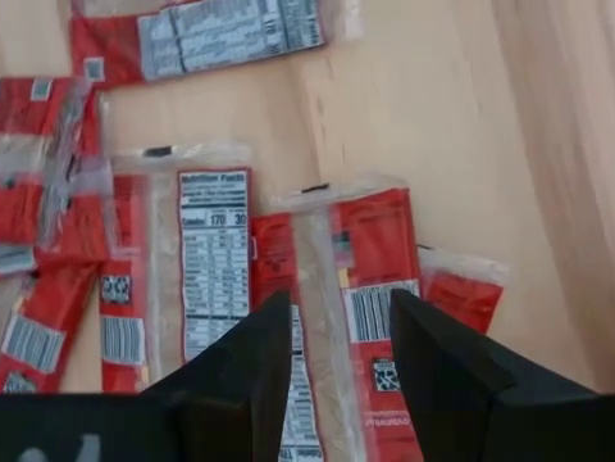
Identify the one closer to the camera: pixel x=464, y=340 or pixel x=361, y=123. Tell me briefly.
Pixel x=464, y=340 is nearer the lens.
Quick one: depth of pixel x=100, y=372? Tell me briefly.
It's about 10.4 inches away.
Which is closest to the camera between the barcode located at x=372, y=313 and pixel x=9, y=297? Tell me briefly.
Looks like the barcode located at x=372, y=313.
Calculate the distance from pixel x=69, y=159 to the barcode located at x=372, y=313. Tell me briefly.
Estimated: 7.7 inches.
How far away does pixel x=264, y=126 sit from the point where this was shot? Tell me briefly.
That's 9.6 inches.
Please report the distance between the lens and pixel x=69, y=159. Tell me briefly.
Looks like 9.6 inches.
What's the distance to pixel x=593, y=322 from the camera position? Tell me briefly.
It's roughly 8.6 inches from the lens.
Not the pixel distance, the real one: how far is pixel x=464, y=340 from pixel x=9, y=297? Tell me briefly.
I'd say 11.2 inches.
